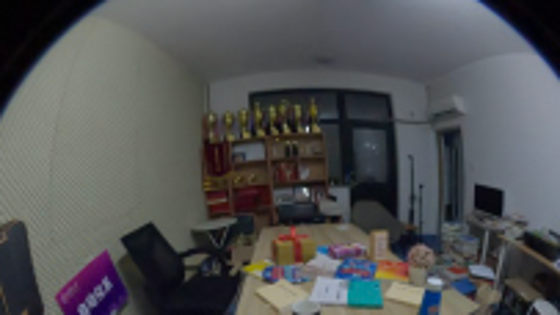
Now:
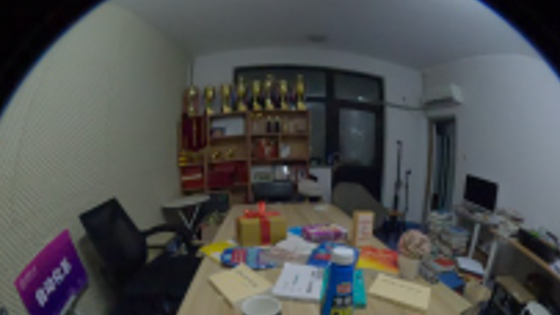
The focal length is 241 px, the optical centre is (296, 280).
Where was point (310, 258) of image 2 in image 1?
[337, 272]
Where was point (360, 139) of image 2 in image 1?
[373, 157]
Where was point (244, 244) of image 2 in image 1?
[280, 263]
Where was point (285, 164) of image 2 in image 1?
[305, 186]
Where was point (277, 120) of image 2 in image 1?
[294, 144]
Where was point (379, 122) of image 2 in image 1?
[390, 139]
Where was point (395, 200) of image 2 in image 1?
[411, 214]
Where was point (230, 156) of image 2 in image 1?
[252, 180]
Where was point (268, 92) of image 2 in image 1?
[285, 117]
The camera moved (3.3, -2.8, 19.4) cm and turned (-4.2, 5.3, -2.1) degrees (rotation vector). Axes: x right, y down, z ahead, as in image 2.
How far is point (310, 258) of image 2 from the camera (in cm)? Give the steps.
In image 1: (337, 272)
Lens distortion: small
Corrected for the turn = (337, 272) rotated by (4.2, -5.3, 2.1) degrees = (315, 256)
Parallax in x = 315 − 310 = 5 px, too small to triangulate
Estimated depth ≈ 89.2 cm
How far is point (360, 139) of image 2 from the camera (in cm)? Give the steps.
In image 1: (373, 157)
Lens distortion: too large to triangulate
Estimated depth ≈ 325.9 cm
